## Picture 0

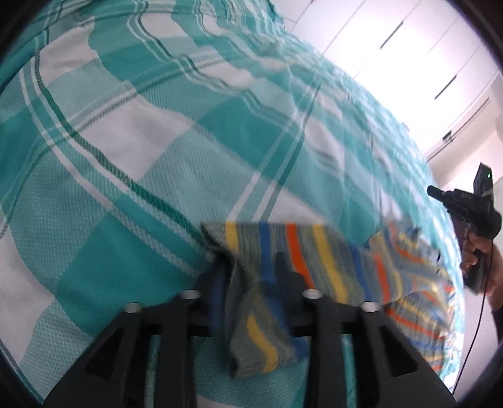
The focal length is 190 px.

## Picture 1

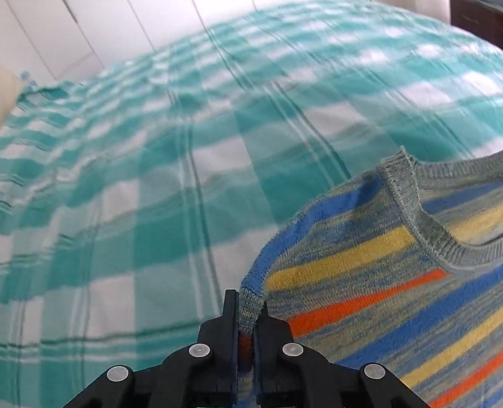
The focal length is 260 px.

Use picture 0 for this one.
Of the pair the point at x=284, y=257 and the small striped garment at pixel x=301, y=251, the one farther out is the small striped garment at pixel x=301, y=251.
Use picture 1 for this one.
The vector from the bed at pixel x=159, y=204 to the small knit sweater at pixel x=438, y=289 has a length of 301 mm.
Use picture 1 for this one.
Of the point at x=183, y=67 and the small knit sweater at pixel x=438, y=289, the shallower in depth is the small knit sweater at pixel x=438, y=289.
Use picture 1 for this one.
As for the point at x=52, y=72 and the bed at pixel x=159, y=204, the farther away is the point at x=52, y=72.
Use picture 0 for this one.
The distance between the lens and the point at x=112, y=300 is 69 mm.
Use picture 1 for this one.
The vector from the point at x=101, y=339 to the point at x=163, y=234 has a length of 132 mm.
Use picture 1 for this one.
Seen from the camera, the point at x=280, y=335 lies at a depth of 86 mm.
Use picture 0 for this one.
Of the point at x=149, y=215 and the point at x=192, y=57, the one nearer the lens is the point at x=149, y=215.
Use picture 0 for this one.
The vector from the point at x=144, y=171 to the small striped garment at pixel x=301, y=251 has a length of 116 mm.
